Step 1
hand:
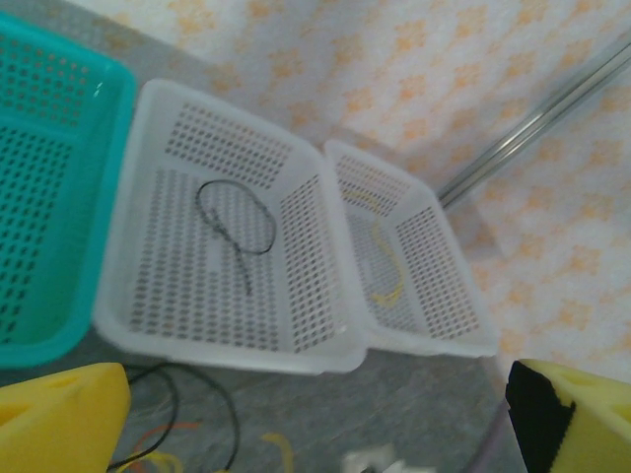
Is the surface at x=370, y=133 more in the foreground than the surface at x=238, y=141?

nope

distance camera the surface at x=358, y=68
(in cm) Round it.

60 cm

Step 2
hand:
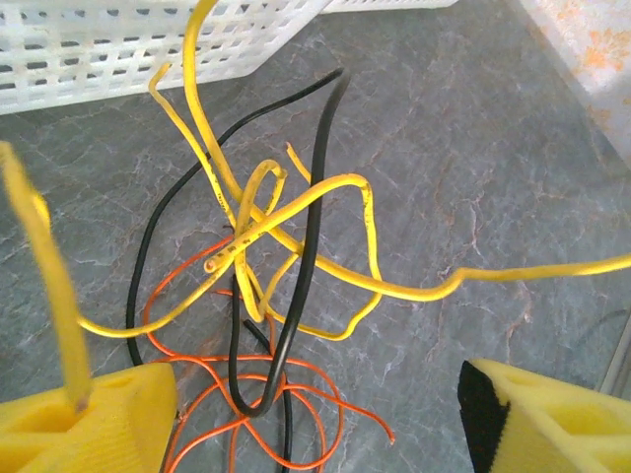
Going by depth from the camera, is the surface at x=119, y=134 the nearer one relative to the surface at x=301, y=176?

yep

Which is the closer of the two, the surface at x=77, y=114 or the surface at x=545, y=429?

the surface at x=545, y=429

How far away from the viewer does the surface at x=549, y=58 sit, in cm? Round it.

49 cm

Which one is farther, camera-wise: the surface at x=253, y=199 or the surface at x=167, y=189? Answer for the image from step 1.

the surface at x=253, y=199

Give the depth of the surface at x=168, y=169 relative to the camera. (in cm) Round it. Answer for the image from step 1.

53 cm

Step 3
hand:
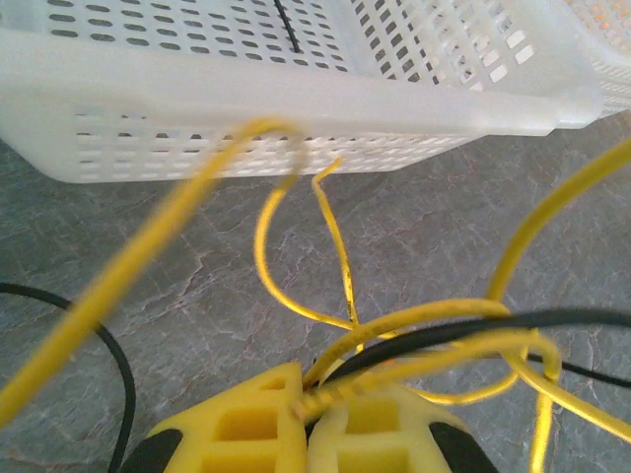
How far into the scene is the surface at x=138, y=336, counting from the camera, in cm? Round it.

15 cm

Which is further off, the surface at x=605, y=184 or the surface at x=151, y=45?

the surface at x=605, y=184

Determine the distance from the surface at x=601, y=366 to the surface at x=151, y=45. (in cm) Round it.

35 cm

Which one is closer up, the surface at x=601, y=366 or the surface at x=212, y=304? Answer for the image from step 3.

the surface at x=212, y=304

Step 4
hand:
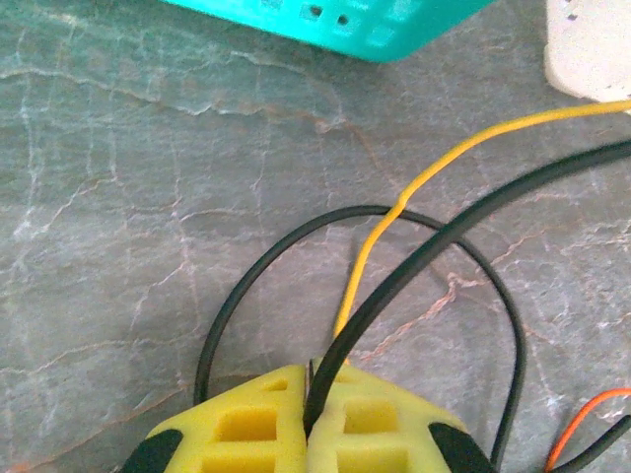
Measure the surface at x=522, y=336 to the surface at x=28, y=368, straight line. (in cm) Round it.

14 cm

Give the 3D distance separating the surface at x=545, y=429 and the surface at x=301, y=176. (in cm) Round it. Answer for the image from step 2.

19 cm

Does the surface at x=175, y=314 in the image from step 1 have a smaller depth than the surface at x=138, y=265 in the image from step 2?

nope

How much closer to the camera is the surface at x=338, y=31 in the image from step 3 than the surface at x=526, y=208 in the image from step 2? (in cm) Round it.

6 cm

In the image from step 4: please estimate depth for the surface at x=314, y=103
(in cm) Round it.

13 cm

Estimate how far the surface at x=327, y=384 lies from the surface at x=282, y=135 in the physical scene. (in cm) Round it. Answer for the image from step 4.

8 cm

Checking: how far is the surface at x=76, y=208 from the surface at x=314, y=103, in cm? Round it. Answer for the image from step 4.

8 cm

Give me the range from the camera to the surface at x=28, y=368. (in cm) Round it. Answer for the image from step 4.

9 cm

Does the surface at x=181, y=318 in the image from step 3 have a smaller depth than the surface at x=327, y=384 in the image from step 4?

nope

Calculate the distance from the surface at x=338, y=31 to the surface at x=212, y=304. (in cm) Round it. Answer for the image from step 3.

21 cm

